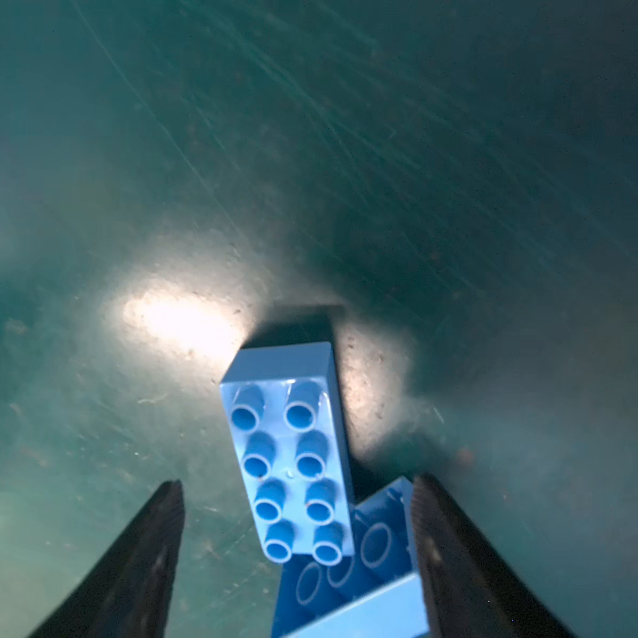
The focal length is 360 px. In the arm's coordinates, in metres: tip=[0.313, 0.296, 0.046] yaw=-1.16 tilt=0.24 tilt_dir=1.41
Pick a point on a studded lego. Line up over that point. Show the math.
Studded lego: at (290, 452)
Where the gripper would land: (287, 463)
Gap right in the image ≈ 0.001 m
Gap up in the image ≈ 0.004 m
Image right, in the arm's axes = (cos(yaw), sin(yaw)) = (cos(-1.16), sin(-1.16)) = (0.399, -0.917)
Image up, in the arm's axes = (-sin(yaw), cos(yaw)) = (0.917, 0.399)
Move = gap right × image right + gap up × image up = 0.001 × (0.399, -0.917) + 0.004 × (0.917, 0.399) = (0.004, 0.001) m
New position = tip + move = (0.313, 0.296) + (0.004, 0.001) = (0.317, 0.297) m
Length of the move = √(0.004² + 0.001²) = 0.004 m
Lined up before moving (within 0.02 m)? 0.004 < 0.02, so yes
